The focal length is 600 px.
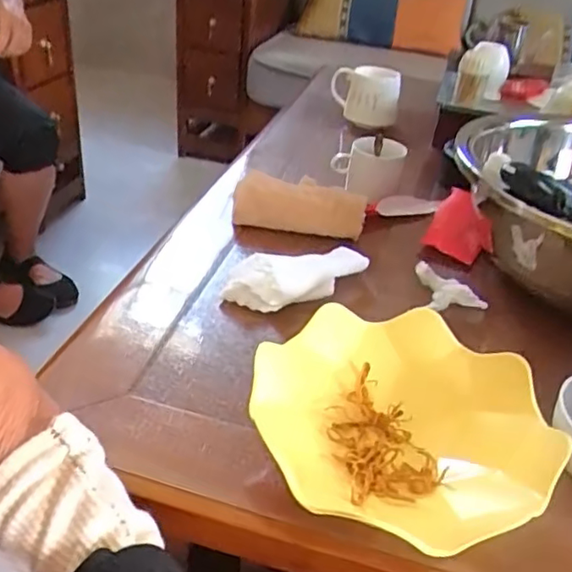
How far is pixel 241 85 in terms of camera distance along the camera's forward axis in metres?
1.86

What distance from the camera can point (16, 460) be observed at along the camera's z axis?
0.953ft

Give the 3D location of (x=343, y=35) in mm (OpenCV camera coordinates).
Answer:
(222, -960, 2294)

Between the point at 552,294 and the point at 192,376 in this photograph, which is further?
the point at 552,294

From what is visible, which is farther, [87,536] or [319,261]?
[319,261]

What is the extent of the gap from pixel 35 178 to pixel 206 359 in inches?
34.26

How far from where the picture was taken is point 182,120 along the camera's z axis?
2088 mm

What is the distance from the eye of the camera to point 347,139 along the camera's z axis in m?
1.20

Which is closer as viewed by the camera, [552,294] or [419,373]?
[419,373]

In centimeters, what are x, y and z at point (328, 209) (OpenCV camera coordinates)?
(5.0, -9.0, 70.8)

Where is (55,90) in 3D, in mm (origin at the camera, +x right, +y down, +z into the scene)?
(-534, -454, 1389)

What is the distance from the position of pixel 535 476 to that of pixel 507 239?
33.8 cm

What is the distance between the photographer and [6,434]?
0.30 metres

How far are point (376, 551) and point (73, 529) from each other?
0.618ft

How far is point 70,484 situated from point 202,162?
199.0 cm

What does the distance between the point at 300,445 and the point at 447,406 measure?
4.81 inches

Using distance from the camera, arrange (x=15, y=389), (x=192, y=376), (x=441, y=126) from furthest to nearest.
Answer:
(x=441, y=126)
(x=192, y=376)
(x=15, y=389)

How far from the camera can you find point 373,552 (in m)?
0.37

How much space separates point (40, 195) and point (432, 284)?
91.3cm

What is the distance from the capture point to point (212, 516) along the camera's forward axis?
385mm

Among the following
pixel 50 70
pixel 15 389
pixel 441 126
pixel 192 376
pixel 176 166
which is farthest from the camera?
pixel 176 166

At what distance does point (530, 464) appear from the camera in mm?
384

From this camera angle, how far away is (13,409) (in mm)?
303
